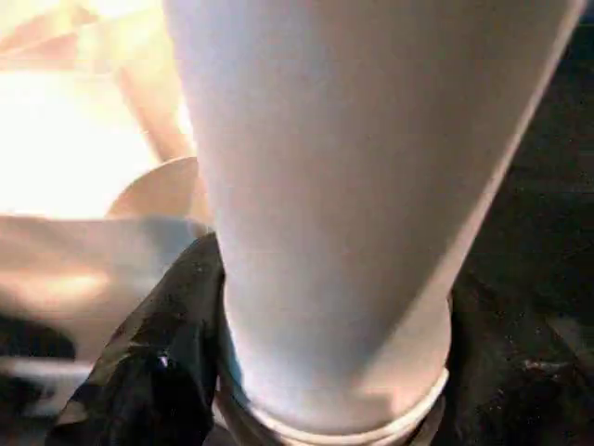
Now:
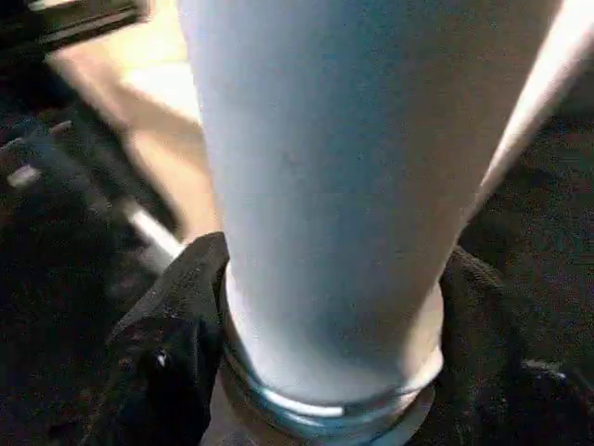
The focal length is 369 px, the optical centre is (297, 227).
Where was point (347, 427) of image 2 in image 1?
out of view
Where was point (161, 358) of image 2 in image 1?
on the gripper
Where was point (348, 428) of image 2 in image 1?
out of view
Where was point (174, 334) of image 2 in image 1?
on the gripper
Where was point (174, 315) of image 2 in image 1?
on the gripper
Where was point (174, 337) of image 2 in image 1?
on the gripper
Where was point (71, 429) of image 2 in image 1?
on the gripper
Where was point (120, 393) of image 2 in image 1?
on the gripper
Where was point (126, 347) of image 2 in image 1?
on the gripper
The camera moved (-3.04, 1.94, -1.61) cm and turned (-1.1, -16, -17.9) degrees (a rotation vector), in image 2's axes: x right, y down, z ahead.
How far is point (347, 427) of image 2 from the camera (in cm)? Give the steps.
Same point in image 1: out of view, so can't triangulate
Estimated depth ≈ 7.9 cm
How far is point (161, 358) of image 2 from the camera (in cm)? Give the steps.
Same point in image 1: it moves with the camera, so can't triangulate
Estimated depth ≈ 6.2 cm
